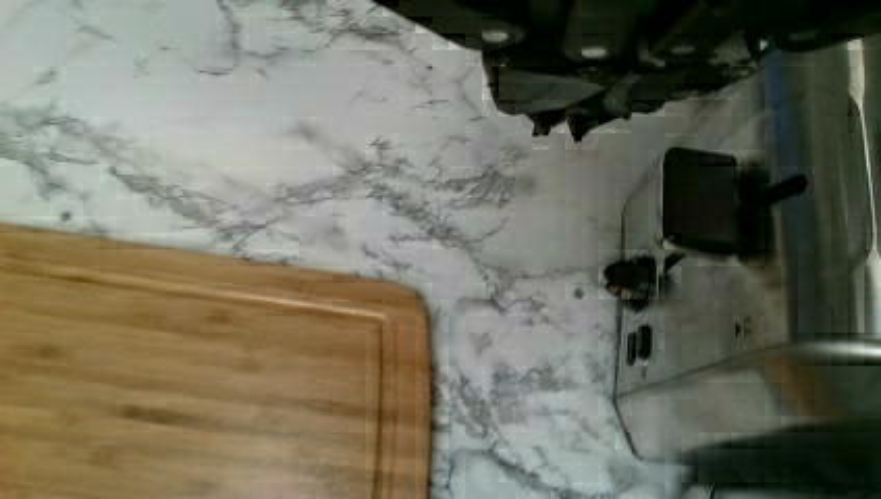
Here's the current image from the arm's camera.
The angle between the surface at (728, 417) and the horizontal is 84 deg.
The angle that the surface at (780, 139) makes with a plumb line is 24 deg.
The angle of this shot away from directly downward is 21 deg.
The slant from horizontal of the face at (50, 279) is 1 deg.
